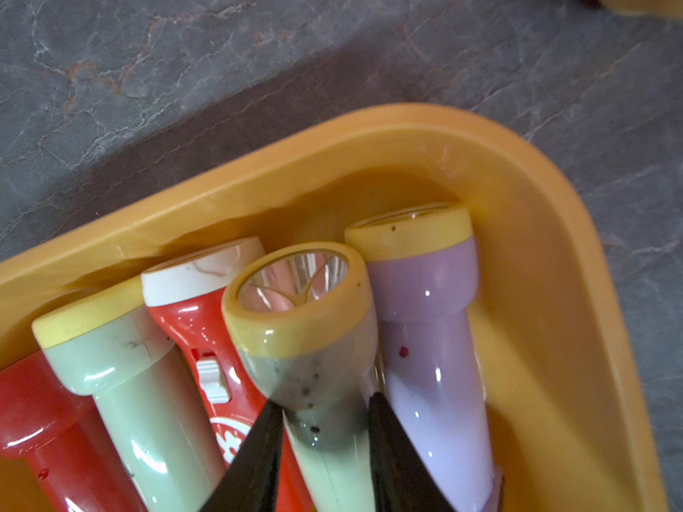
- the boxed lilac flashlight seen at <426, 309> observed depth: 0.098m
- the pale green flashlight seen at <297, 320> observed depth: 0.072m
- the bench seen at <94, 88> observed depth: 0.135m
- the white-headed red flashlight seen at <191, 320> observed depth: 0.099m
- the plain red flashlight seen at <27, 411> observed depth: 0.106m
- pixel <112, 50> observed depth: 0.132m
